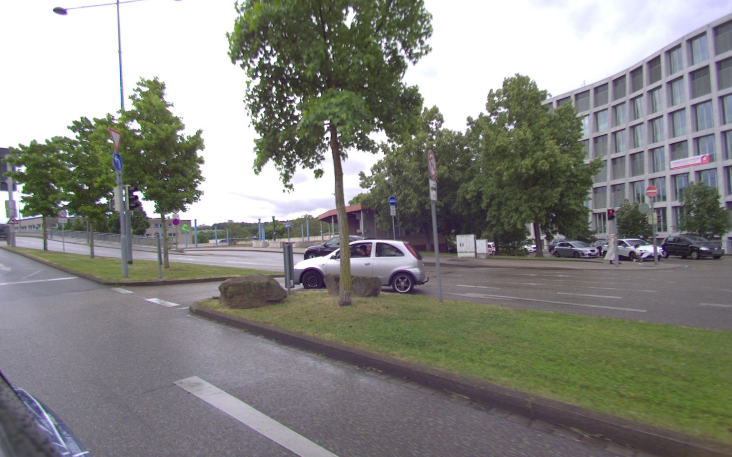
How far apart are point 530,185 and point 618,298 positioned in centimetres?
1554

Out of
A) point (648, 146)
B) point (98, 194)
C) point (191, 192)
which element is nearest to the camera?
point (191, 192)

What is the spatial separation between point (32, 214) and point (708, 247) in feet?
144

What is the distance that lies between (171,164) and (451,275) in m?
12.3

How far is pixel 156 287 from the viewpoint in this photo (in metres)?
11.8

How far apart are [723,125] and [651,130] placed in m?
8.74

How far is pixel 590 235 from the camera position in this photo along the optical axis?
45035mm

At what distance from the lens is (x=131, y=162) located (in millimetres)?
14192

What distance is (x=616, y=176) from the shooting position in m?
54.2

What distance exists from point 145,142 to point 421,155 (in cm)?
1877

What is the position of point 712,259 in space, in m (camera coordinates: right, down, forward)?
(21.48, 1.88, 24.62)

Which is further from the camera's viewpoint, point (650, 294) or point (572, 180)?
point (572, 180)

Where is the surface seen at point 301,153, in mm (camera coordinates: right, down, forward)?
(-1396, -1595, 8414)

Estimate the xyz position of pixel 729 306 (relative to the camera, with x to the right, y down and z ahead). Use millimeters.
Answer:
(7690, 1613, 8402)

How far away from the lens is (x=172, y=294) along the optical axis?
33.6 feet

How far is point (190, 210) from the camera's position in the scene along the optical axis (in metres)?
15.8

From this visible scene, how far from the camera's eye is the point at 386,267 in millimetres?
10188

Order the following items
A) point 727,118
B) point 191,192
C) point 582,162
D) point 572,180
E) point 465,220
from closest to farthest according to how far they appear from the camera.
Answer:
point 191,192, point 572,180, point 582,162, point 465,220, point 727,118

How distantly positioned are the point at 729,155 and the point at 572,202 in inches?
1266

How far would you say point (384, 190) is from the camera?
26.8 m

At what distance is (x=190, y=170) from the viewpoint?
1636 cm

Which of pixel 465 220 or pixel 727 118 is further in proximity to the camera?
pixel 727 118

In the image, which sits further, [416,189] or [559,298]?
[416,189]
